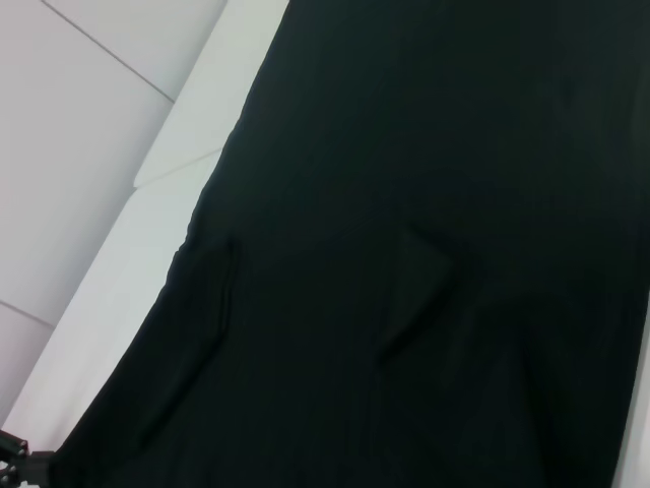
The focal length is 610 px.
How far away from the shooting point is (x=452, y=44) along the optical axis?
457mm

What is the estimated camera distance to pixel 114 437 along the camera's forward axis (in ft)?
1.676

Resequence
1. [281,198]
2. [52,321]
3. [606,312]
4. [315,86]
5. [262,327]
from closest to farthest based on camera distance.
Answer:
[606,312], [262,327], [281,198], [315,86], [52,321]

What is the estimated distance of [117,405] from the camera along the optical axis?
0.529 metres

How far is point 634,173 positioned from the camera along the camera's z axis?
28.5 cm

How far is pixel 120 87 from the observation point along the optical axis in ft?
3.162

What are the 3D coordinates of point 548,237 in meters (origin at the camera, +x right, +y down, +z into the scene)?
(0.106, -0.005, 0.301)

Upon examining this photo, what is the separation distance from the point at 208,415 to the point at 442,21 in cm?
34.6

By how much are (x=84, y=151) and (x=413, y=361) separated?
2.485ft

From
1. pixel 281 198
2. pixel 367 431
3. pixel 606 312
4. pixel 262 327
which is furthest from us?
pixel 281 198

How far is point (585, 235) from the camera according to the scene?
28.7cm

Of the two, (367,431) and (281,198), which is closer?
(367,431)

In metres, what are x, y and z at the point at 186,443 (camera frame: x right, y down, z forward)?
(-0.102, 0.139, 0.439)

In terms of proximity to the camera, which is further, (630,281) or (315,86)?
(315,86)

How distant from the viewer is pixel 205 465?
1.340 feet

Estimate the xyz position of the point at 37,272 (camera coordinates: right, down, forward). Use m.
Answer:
(-0.415, 0.037, 0.878)

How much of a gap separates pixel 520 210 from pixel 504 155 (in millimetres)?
45

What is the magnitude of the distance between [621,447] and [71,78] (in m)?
0.897

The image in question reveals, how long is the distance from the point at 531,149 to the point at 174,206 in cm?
48.6

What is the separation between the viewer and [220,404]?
43.3 centimetres

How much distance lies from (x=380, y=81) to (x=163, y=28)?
63.3 cm

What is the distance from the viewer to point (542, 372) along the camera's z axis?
0.885 ft

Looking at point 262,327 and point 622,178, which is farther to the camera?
point 262,327
